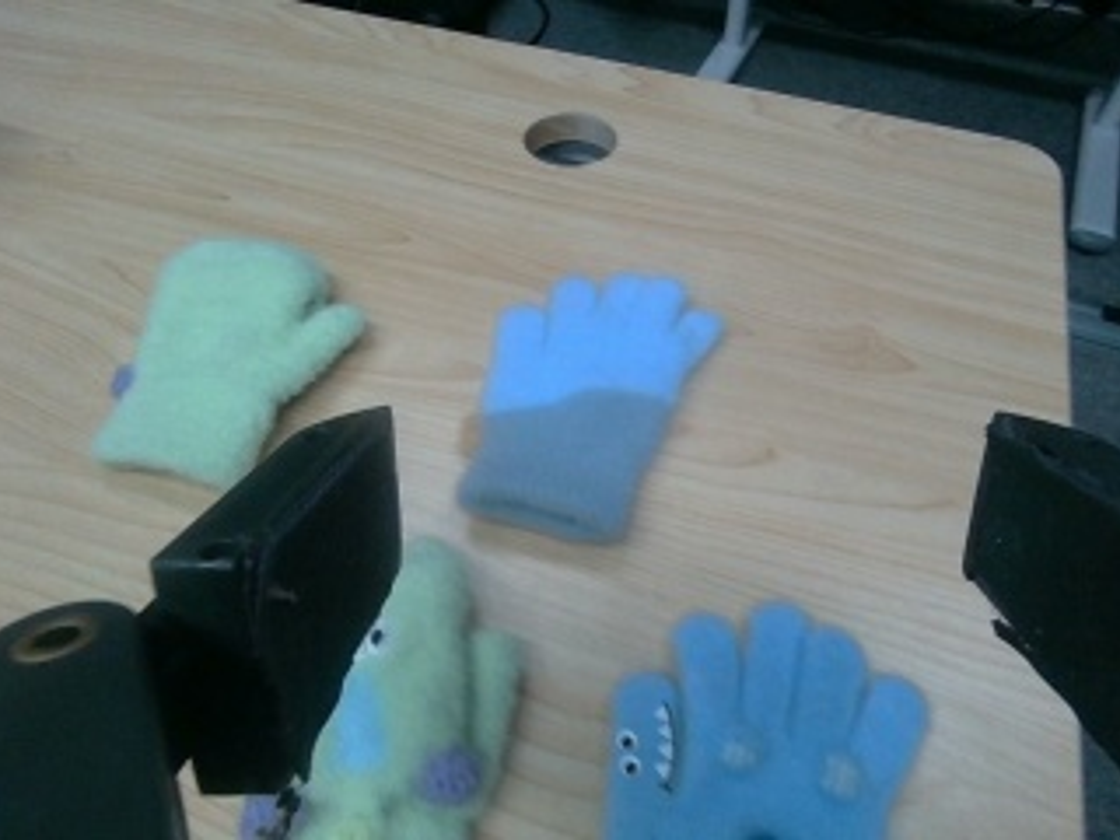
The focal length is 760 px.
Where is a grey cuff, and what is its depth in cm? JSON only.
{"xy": [589, 407], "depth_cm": 28.0}
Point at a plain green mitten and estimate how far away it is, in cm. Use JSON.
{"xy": [218, 358], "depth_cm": 28.1}
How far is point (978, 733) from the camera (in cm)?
22.5
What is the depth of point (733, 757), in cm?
21.0
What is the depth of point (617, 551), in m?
0.259
